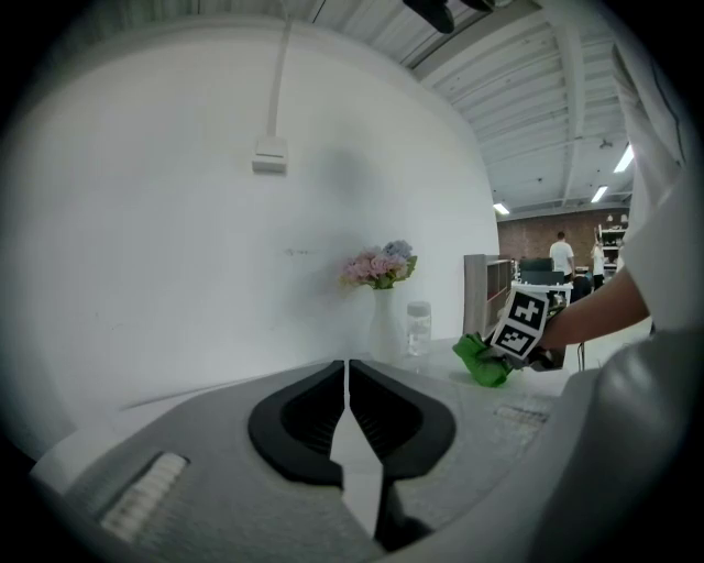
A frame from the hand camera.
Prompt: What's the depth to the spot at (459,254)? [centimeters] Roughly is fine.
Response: 85 centimeters

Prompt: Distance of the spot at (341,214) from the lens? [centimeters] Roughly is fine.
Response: 48 centimeters

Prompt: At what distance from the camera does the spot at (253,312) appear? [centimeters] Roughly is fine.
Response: 37 centimeters

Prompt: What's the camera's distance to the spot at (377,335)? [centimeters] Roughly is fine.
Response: 42 centimeters

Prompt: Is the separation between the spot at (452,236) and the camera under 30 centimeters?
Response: No

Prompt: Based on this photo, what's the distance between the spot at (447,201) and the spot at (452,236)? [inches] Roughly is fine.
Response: 8 inches

